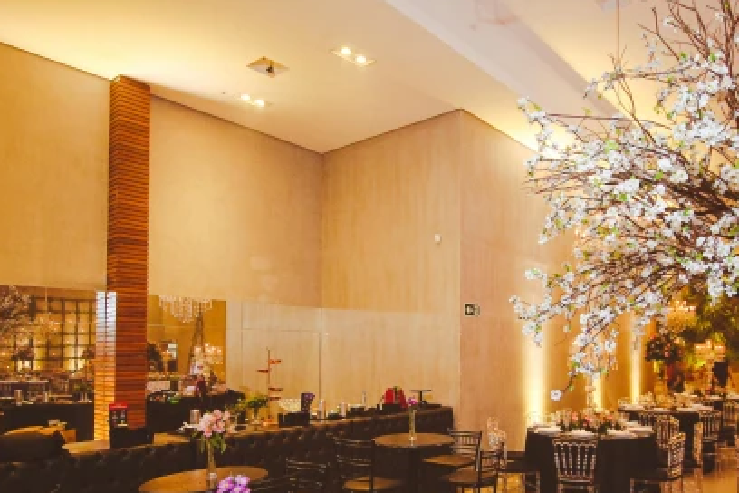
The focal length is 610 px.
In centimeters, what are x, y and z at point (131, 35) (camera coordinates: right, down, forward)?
(-211, -192, 647)

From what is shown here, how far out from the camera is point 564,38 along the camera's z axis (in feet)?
22.9

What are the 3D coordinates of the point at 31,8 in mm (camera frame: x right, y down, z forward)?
(-2786, -1989, 6148)

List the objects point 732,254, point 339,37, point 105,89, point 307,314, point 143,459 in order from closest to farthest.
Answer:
1. point 732,254
2. point 143,459
3. point 339,37
4. point 105,89
5. point 307,314

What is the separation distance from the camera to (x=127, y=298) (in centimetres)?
710

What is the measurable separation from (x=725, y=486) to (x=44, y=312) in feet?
29.4

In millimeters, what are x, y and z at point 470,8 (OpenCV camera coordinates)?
(1071, -2381, 6370)

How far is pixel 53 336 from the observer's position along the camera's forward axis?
8702 mm

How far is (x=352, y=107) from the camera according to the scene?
789 cm

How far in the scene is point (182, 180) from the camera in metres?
8.23

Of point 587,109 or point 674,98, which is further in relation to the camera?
point 587,109

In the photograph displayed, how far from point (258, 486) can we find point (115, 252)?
429 centimetres

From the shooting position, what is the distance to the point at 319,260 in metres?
9.55

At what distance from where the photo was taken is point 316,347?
9.26m

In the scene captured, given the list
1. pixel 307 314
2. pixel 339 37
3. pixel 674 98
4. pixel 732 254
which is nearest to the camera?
pixel 732 254

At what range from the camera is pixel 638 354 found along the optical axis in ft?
36.6

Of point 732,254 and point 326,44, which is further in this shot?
point 326,44

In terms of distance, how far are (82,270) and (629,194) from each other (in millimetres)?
6314

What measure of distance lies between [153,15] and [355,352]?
4667 millimetres

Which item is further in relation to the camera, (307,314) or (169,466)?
(307,314)

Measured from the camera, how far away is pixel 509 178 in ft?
27.9

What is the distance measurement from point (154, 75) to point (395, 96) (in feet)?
8.51

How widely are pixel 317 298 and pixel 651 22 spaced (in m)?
5.80
